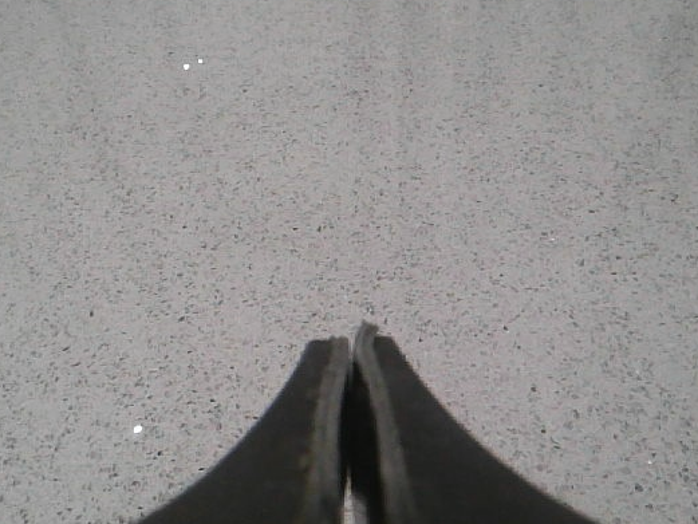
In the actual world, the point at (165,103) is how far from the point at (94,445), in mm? 251 mm.
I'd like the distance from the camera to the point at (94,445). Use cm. 30 cm.
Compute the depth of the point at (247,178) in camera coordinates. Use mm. 401 mm.
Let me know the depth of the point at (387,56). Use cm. 47 cm.
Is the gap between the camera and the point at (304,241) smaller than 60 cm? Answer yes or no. Yes.
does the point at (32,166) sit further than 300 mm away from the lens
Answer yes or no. Yes.
